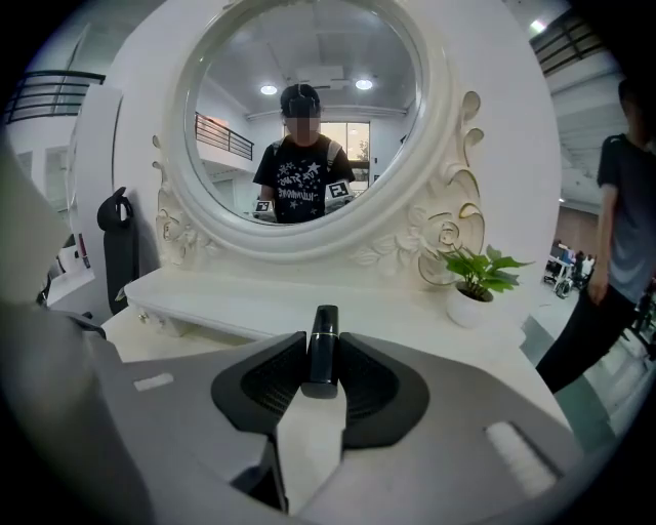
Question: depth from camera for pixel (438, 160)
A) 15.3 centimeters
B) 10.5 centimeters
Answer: A)

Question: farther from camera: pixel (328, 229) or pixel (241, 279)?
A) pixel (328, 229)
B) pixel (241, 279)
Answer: B)

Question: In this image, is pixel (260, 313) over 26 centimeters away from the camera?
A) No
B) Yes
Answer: A)

